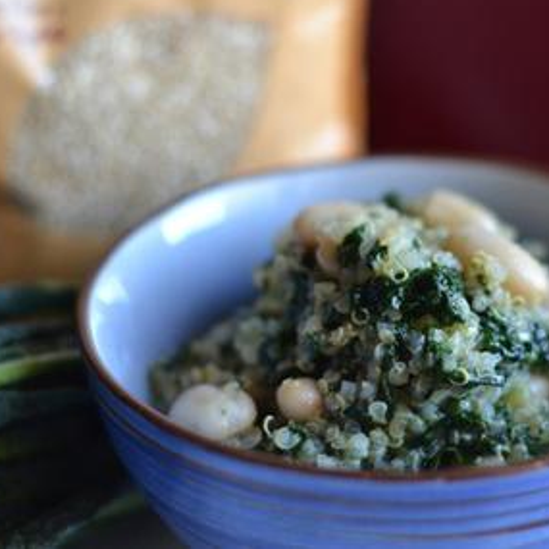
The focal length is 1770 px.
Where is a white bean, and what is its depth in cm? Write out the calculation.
Location: (507, 257)
Opposite edges: (453, 232), (546, 289)
Span in the image = √((546 − 453)² + (289 − 232)²) = 109 px
Physical span ≈ 2.0 cm
Depth = focal length × physical span / span in the image = 1770 × 2.0 / 109 = 32.5 cm
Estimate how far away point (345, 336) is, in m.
0.317
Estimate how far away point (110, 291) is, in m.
0.349
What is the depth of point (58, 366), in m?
0.346
